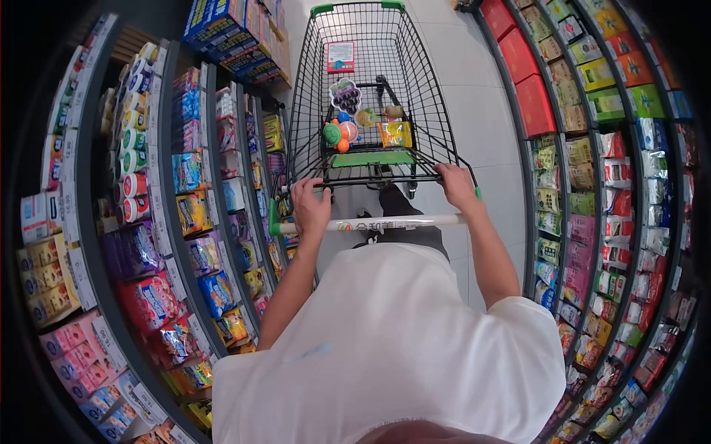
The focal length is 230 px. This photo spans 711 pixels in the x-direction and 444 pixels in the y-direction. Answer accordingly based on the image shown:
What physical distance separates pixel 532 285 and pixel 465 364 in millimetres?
1603

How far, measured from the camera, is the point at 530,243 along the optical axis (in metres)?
1.270

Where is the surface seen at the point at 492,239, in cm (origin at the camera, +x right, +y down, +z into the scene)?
(27.1, 1.9, 40.9)

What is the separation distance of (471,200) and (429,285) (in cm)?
24.0

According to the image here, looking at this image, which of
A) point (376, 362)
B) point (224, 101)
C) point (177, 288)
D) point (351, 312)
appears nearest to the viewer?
point (376, 362)

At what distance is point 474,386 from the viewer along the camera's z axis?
0.491ft

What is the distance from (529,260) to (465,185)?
4.305ft

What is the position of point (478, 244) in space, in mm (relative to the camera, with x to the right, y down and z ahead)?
(245, 30, 423)

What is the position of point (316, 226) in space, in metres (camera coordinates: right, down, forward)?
(-0.086, -0.007, 0.457)

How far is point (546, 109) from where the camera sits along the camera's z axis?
83.7 centimetres

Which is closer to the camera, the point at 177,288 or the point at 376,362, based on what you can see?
the point at 376,362

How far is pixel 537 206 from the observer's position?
115.7cm

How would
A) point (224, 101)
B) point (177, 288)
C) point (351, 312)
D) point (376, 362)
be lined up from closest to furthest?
point (376, 362)
point (351, 312)
point (177, 288)
point (224, 101)

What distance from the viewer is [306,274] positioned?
432mm

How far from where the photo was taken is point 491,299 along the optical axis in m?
0.383

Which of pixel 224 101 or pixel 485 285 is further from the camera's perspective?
pixel 224 101

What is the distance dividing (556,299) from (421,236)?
1.237 metres

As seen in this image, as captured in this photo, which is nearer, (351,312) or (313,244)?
(351,312)

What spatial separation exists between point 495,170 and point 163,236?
155.9 centimetres

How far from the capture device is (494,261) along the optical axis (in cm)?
39.0

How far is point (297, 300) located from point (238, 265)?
1.252 ft

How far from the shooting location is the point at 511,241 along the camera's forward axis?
1272 mm

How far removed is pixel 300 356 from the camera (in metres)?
0.228
